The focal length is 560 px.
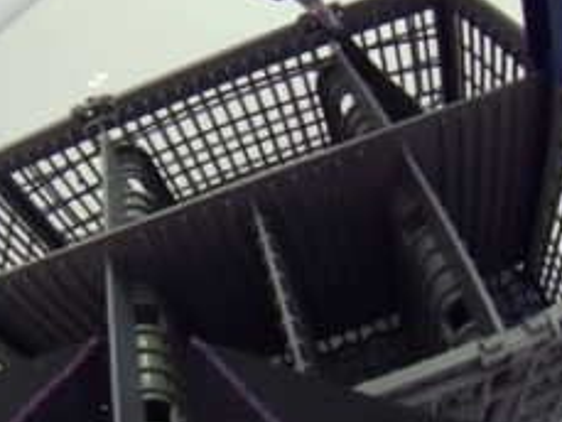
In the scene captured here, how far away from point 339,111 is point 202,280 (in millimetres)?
92

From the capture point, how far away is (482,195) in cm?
20.6

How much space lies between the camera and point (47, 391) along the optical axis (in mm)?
71

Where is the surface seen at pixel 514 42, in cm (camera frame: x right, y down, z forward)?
(9.3, -6.2, 19.5)

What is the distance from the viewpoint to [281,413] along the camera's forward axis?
0.214ft

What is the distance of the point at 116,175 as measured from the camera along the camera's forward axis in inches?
8.67

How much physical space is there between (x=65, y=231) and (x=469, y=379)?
189 mm

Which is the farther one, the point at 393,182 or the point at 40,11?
the point at 40,11

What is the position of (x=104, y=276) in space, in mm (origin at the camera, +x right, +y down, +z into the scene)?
(-60, 23, 183)

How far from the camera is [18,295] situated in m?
0.18

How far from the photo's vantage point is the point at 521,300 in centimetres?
23.3

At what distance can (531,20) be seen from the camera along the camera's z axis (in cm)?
17.4

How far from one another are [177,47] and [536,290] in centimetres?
35.0

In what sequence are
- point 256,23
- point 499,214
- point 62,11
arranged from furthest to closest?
point 62,11, point 256,23, point 499,214

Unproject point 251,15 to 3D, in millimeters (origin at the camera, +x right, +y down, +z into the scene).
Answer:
(-20, -167, 459)

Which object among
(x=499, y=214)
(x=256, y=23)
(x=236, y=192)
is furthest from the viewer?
(x=256, y=23)

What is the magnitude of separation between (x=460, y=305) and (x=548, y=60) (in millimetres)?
91

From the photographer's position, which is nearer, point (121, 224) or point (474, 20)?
point (121, 224)

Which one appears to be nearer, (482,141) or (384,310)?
(482,141)

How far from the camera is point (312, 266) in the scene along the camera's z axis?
206 millimetres

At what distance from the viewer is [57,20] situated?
1.886ft

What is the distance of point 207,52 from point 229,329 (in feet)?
0.95

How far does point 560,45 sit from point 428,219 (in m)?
0.08
